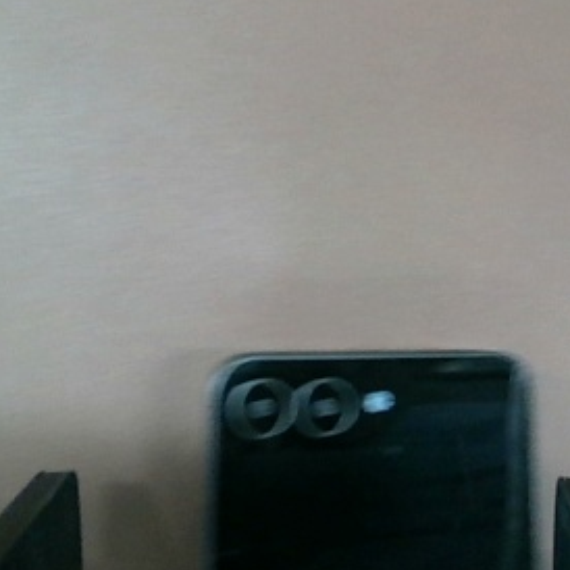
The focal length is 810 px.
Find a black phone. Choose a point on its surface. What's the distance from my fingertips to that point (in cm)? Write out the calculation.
Where the fingertips would meet: at (320, 494), depth ≈ 16.4 cm
Black phone: at (371, 554), depth ≈ 16.3 cm
Forward = object depth - fingertip depth = 16.3 - 16.4 = -0.1 cm
Right of the fingertips ≈ 1.0 cm
Down from the fingertips ≈ 1.2 cm
Total distance = sqrt(forward^2 + right^2 + down^2) = sqrt((-0.1)^2 + 1.0^2 + 1.2^2) = 1.6 cm
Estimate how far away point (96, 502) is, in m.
0.169
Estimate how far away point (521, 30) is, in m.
0.211
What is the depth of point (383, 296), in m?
0.191
